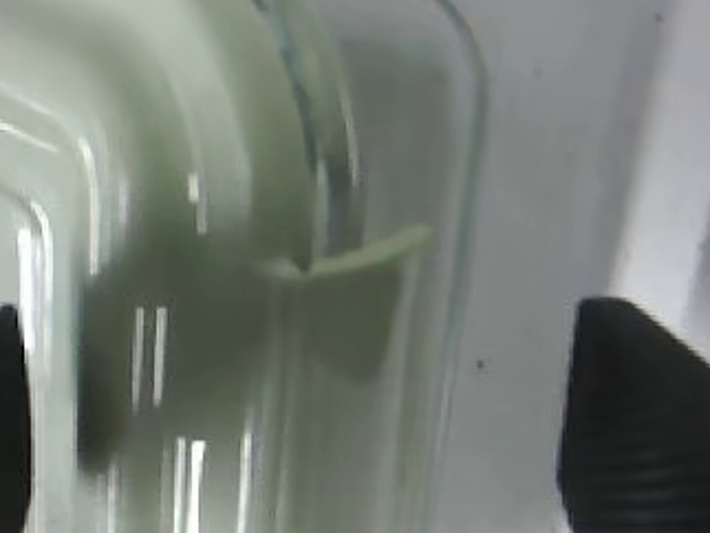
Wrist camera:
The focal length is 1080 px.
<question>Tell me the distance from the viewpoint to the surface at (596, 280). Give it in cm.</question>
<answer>14.7 cm</answer>
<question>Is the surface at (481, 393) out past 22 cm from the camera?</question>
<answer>No</answer>
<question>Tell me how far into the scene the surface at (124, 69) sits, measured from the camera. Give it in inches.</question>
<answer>4.3 in</answer>
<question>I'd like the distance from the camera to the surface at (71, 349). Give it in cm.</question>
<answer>12.2 cm</answer>
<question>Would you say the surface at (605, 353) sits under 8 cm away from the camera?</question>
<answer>No</answer>
